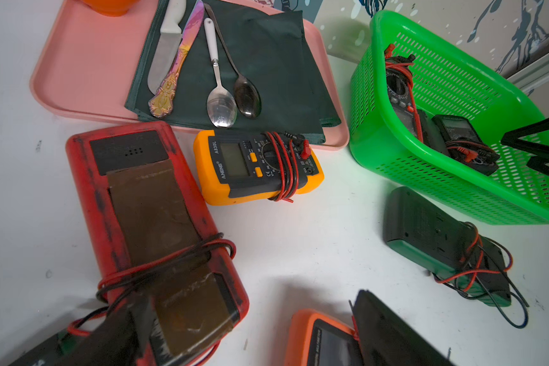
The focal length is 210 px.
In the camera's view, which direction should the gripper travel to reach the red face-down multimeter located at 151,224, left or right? left
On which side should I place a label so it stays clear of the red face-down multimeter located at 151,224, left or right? right
